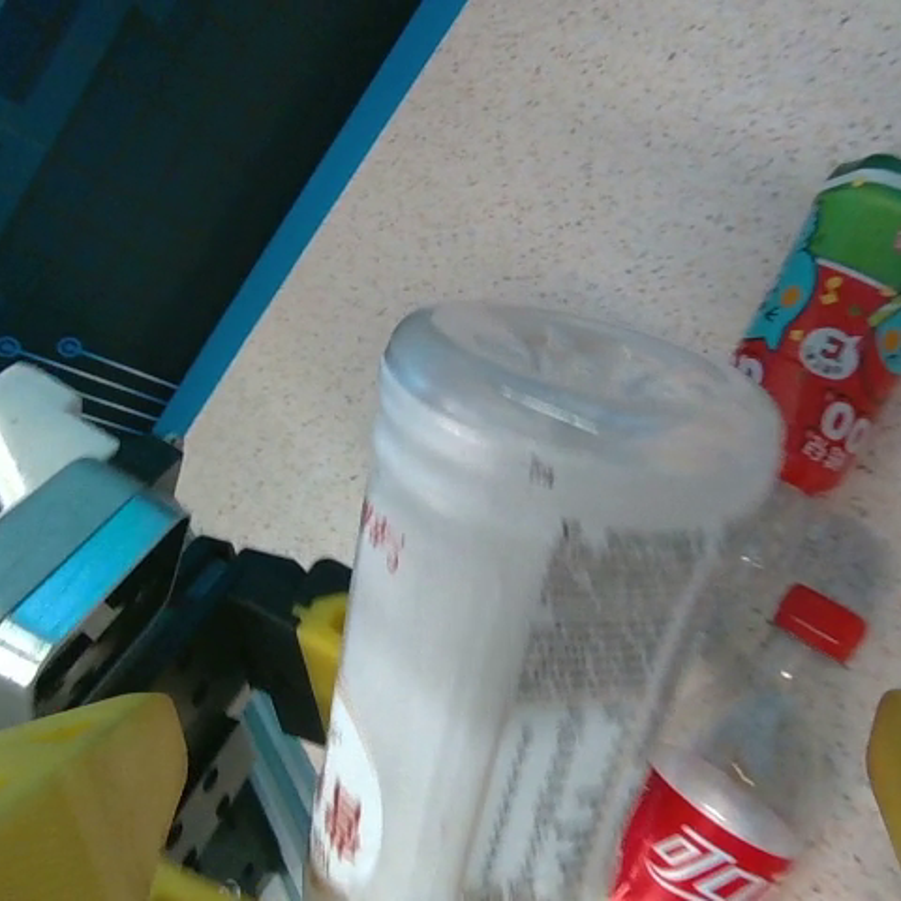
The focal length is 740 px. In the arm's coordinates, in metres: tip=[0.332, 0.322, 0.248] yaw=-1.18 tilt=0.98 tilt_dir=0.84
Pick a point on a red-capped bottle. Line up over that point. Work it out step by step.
Red-capped bottle: at (721, 826)
Spot straight below the gripper: (652, 736)
Error right in the picture: about -0.039 m, ignoring height (the point only appears right of the landing spot because of the viewpoint)
Error up in the picture: about -0.025 m
Picture right, in the arm's axes = (cos(yaw), sin(yaw)) = (cos(-1.18), sin(-1.18)) = (0.381, -0.925)
Picture up, in the arm's axes = (-sin(yaw), cos(yaw)) = (0.925, 0.381)
Move = error right * picture right + error up * picture up = -0.039 * (0.381, -0.925) + (-0.025) * (0.925, 0.381) = (-0.038, 0.027) m
New position = tip + move = (0.332, 0.322) + (-0.038, 0.027) = (0.294, 0.349) m
Distance to move = sqrt((-0.038)^2 + 0.027^2) = 0.047 m
Lined up before moving (within 0.02 m)? 0.047 >= 0.02, so no
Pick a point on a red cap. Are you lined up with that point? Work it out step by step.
Red cap: at (813, 618)
Spot straight below the gripper: (652, 736)
Error right in the picture: about -0.003 m
Error up in the picture: about 0.041 m
Picture right, in the arm's axes = (cos(yaw), sin(yaw)) = (cos(-1.18), sin(-1.18)) = (0.381, -0.925)
Picture up, in the arm's axes = (-sin(yaw), cos(yaw)) = (0.925, 0.381)
Move = error right * picture right + error up * picture up = -0.003 * (0.381, -0.925) + 0.041 * (0.925, 0.381) = (0.037, 0.018) m
New position = tip + move = (0.332, 0.322) + (0.037, 0.018) = (0.369, 0.340) m
Distance to move = sqrt(0.037^2 + 0.018^2) = 0.041 m
Lined up (within 0.02 m)? 0.041 >= 0.02, so no
